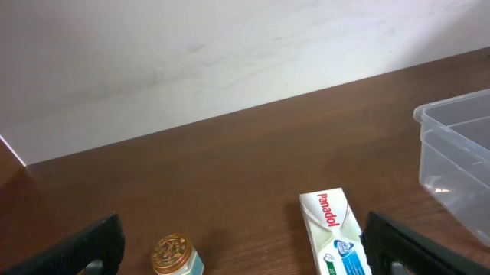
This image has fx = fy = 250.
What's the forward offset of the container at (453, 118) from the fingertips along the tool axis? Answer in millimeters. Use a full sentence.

The remaining forward travel before the fingers are even with the container at (453, 118) is 188 mm.

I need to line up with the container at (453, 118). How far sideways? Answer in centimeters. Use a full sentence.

Laterally, the container at (453, 118) lies away from the gripper tips by 23.4 cm to the right.

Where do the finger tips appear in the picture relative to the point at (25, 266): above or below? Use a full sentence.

The finger tips appear above the point at (25, 266) in the picture.

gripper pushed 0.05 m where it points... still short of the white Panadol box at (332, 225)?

Yes

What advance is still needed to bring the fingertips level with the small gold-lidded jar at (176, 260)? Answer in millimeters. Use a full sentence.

The remaining forward travel before the fingers are even with the small gold-lidded jar at (176, 260) is 86 mm.

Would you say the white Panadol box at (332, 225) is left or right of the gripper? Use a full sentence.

Relative to my fingers, the white Panadol box at (332, 225) is on my right.

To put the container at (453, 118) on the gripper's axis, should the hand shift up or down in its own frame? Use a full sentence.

In the gripper's frame, the vertical direction toward the container at (453, 118) is down.

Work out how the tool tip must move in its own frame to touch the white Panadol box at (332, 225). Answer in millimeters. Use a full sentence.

In the end effector's own frame, reaching the white Panadol box at (332, 225) takes a move of 88 mm to the right, 117 mm down and 115 mm forward.

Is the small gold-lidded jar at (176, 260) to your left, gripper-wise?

Yes

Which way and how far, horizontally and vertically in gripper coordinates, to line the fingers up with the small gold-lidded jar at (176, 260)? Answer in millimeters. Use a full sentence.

In the gripper frame, pointing the fingers straight at the small gold-lidded jar at (176, 260) calls for a shift of 64 mm to the left and 131 mm down.

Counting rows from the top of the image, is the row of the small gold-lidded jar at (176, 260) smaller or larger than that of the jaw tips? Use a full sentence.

The row number is larger for the small gold-lidded jar at (176, 260).

